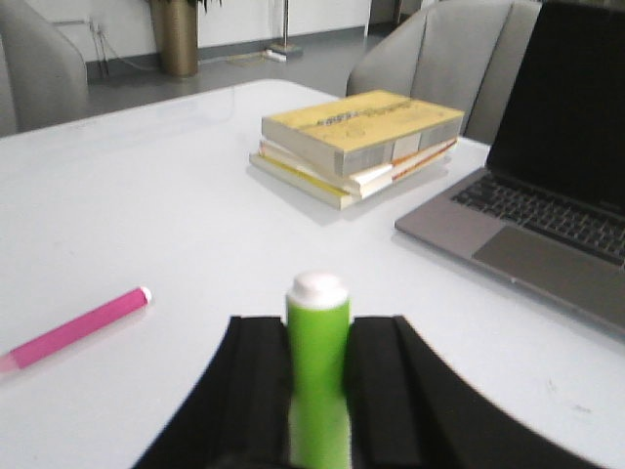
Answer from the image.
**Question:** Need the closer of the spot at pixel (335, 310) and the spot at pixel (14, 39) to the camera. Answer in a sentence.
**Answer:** Between the spot at pixel (335, 310) and the spot at pixel (14, 39), the one more in the foreground is the spot at pixel (335, 310).

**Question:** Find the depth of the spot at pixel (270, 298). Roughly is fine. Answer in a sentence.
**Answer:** The picture puts the spot at pixel (270, 298) at a depth of 39 centimeters.

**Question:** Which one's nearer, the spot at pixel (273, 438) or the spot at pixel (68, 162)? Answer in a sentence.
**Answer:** Between the spot at pixel (273, 438) and the spot at pixel (68, 162), the one more in the foreground is the spot at pixel (273, 438).

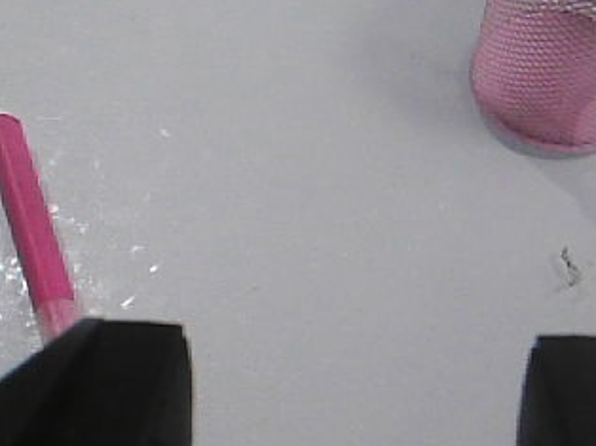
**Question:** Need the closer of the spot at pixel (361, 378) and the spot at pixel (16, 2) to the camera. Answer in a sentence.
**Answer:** Between the spot at pixel (361, 378) and the spot at pixel (16, 2), the one more in the foreground is the spot at pixel (361, 378).

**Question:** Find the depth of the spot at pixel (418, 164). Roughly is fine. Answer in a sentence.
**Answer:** The picture puts the spot at pixel (418, 164) at a depth of 40 centimeters.

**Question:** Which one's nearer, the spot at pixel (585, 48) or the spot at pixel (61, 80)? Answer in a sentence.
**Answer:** Between the spot at pixel (585, 48) and the spot at pixel (61, 80), the one more in the foreground is the spot at pixel (585, 48).

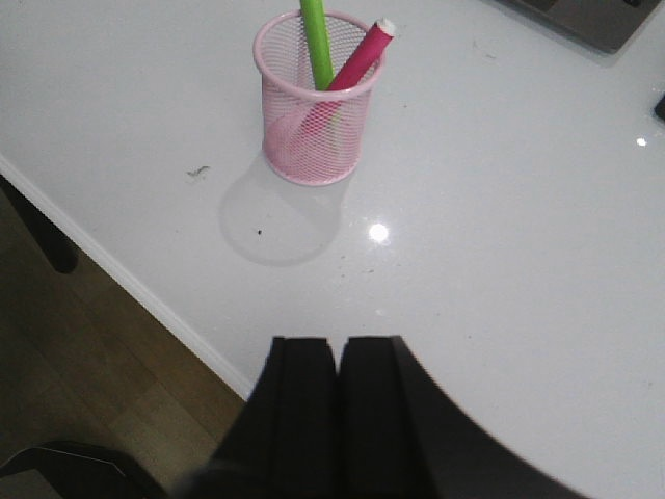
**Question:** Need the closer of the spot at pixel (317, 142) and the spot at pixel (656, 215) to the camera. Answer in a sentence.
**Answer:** Between the spot at pixel (317, 142) and the spot at pixel (656, 215), the one more in the foreground is the spot at pixel (317, 142).

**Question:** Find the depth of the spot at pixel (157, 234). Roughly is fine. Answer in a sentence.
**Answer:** The picture puts the spot at pixel (157, 234) at a depth of 38 centimeters.

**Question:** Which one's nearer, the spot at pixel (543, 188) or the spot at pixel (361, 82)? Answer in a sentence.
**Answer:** Between the spot at pixel (543, 188) and the spot at pixel (361, 82), the one more in the foreground is the spot at pixel (361, 82).

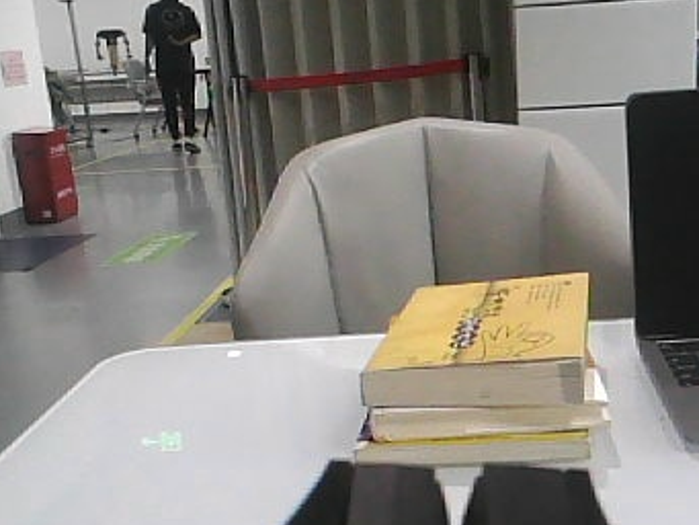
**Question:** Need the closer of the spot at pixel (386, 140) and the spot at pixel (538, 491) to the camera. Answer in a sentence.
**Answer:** Between the spot at pixel (386, 140) and the spot at pixel (538, 491), the one more in the foreground is the spot at pixel (538, 491).

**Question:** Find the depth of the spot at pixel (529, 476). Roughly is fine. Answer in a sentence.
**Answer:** The picture puts the spot at pixel (529, 476) at a depth of 11 centimeters.

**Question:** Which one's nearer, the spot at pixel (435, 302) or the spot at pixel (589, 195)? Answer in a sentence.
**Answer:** Between the spot at pixel (435, 302) and the spot at pixel (589, 195), the one more in the foreground is the spot at pixel (435, 302).

